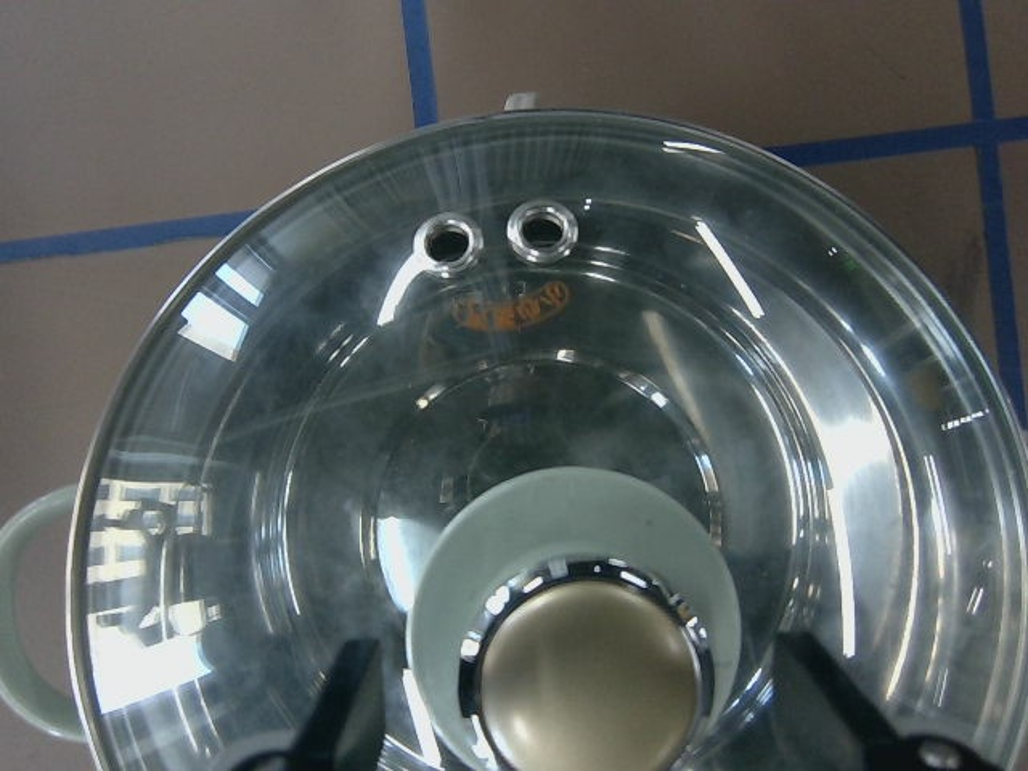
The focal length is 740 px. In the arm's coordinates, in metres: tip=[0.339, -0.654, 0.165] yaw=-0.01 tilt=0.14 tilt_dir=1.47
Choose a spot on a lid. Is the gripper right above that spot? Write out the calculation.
Lid: pixel (318, 328)
Going straight down, the gripper lands at: (574, 659)
Gap right in the picture ≈ -0.066 m
Gap up in the picture ≈ 0.077 m
Picture right, in the arm's axes = (cos(yaw), sin(yaw)) = (cos(-0.01), sin(-0.01)) = (1.000, -0.010)
Picture up, in the arm's axes = (-sin(yaw), cos(yaw)) = (0.010, 1.000)
Move = gap right × picture right + gap up × picture up = -0.066 × (1.000, -0.010) + 0.077 × (0.010, 1.000) = (-0.065, 0.078) m
Target = tip + move = (0.339, -0.654) + (-0.065, 0.078) = (0.274, -0.576) m
Length of the move = √((-0.065)² + 0.078²) = 0.102 m
Lined up (within 0.02 m)? 0.102 ≥ 0.02, so no
